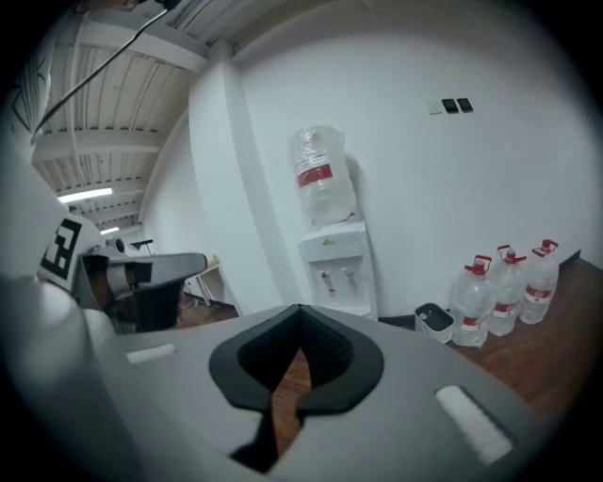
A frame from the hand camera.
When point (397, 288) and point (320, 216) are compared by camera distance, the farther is point (397, 288).
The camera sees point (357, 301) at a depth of 59.0 cm.
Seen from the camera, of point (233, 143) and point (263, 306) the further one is point (263, 306).
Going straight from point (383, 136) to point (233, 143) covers 89.2 cm.
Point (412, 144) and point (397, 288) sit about 81.7 cm from each other.
